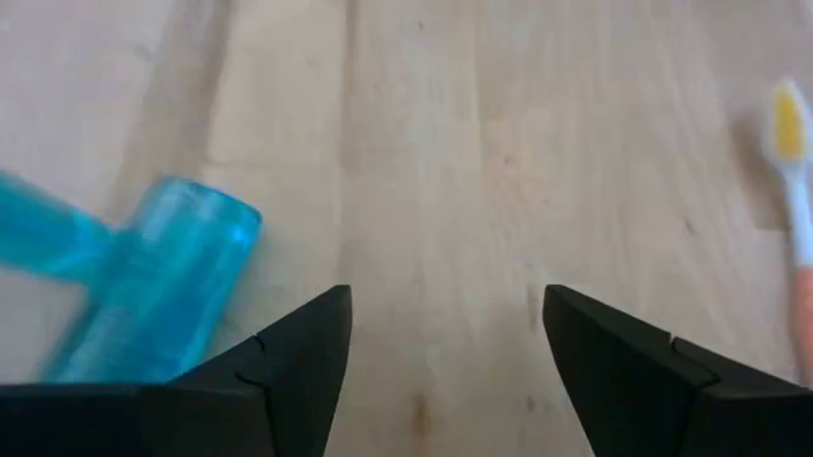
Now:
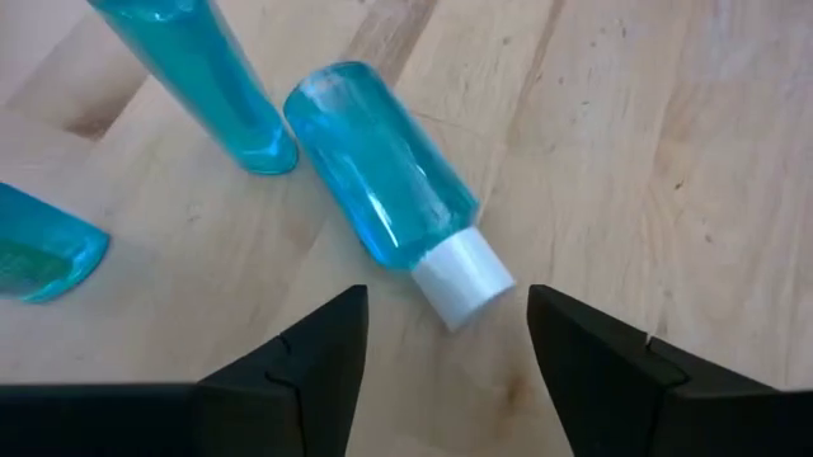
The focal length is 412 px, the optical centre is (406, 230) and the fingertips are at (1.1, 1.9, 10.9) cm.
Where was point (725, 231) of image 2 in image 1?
[557, 192]
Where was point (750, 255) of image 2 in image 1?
[582, 208]
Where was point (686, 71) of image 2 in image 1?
[485, 51]
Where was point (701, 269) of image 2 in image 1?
[548, 233]
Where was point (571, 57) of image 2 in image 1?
[379, 63]
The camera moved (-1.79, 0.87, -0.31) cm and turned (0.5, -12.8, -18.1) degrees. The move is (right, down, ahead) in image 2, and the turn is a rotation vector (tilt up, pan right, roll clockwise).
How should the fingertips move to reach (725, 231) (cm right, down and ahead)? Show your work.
Match in image 1: (557, 192)
Lens distortion: small
With the camera's turn undone = (557, 192) rotated by (-0.5, 12.8, 18.1) degrees = (676, 261)
Disparity in x = 676 − 725 = -49 px
Pixels from centre = 676 − 406 = 270 px
Depth = (focal length × move right − pixels from centre × move ahead) ÷ disparity = (412 × (-1.79) − 270 × (-0.31)) ÷ (-49) = (-737.48 − (-83.7)) ÷ (-49) = -653.78 ÷ (-49) = 13.3 cm
Right of the camera ≈ 10.5 cm
Down from the camera ≈ 0.0 cm
From the fingertips = (right, down, depth) − fingertips = (10.5, 0.0, 13.3) − (1.1, 1.9, 10.9) = (9.4, -1.9, 2.4) cm
Between the fingers? no
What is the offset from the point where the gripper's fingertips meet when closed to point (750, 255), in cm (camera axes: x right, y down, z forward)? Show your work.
Match in image 1: (582, 208)
Lens distortion: too large to triangulate
Estimated depth ≈ 12.2 cm
Right of the camera = (x − centre x) × depth ÷ focal length = (750 − 406) × 12.2 ÷ 412 = 10.2 cm
Down from the camera = (y − centre y) × depth ÷ focal length = (255 − 230) × 12.2 ÷ 412 = 0.7 cm
From the fingertips = (right, down, depth) − fingertips = (10.2, 0.7, 12.2) − (1.1, 1.9, 10.9) = (9.1, -1.2, 1.3) cm
Between the fingers? no
